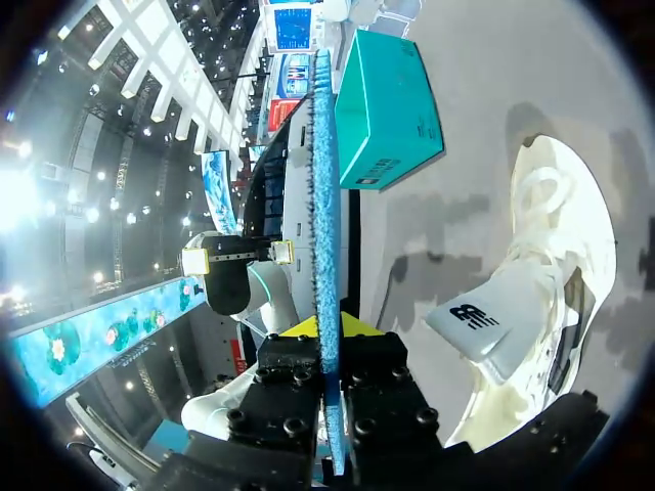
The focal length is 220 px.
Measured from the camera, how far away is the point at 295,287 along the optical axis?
2.482m

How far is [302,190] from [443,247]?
2.321 m

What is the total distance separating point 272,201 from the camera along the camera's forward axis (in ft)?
8.808

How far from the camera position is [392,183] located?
22.43 inches

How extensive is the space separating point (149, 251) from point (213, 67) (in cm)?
666.9

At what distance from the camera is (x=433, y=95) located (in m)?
0.318

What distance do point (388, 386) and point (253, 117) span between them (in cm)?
820.3

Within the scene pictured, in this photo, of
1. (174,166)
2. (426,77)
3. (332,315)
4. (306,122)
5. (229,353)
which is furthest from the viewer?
(229,353)

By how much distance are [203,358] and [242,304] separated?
8136 mm

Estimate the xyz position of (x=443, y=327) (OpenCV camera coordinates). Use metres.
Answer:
(0.051, 0.042, 0.083)

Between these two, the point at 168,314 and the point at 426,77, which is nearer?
the point at 426,77

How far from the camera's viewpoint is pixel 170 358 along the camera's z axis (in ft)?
13.841

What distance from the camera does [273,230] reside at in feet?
8.823

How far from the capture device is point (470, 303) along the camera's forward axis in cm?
8.6

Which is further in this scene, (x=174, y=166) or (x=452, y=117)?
(x=174, y=166)

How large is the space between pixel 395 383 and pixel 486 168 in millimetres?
286

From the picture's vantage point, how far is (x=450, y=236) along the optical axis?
0.322 metres

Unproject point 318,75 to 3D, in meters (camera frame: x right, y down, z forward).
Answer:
(-0.005, -0.058, 0.063)

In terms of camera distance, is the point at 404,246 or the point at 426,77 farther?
the point at 404,246

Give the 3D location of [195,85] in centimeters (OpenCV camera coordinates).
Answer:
(-450.8, -498.2, 482.5)

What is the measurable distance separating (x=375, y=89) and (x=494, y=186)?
24.3 centimetres

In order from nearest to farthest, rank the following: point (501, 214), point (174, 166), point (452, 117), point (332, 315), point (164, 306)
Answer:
point (332, 315) < point (501, 214) < point (452, 117) < point (164, 306) < point (174, 166)

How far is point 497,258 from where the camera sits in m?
0.214
